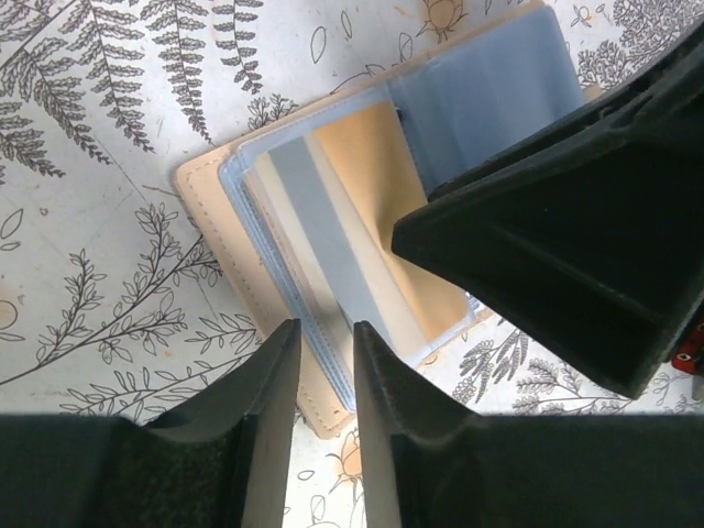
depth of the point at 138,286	14.0 cm
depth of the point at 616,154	10.4 cm
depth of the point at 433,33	17.9 cm
